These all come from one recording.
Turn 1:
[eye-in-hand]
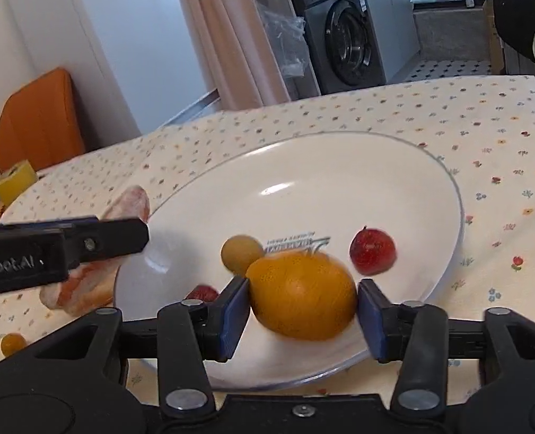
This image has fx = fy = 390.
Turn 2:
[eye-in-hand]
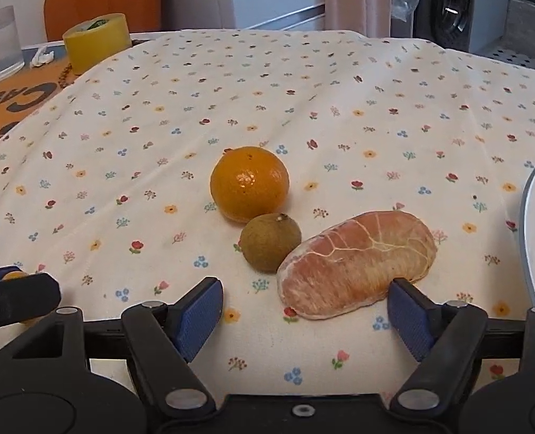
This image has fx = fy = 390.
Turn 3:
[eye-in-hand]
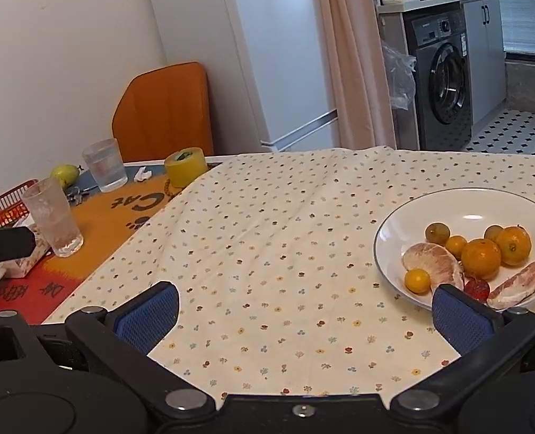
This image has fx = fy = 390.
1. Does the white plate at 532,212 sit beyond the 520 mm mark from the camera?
No.
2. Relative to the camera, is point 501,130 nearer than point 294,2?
No.
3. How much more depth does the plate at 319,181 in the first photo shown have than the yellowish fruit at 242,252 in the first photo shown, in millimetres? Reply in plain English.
Roughly 48 mm.
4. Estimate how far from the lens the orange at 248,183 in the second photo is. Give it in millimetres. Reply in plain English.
Approximately 185 mm.
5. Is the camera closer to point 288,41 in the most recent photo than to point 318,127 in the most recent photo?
Yes.
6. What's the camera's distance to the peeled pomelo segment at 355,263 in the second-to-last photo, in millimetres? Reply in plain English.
154 mm, roughly.
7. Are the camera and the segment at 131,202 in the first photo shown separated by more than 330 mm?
No.
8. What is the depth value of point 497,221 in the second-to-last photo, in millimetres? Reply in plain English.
Looks like 182 mm.
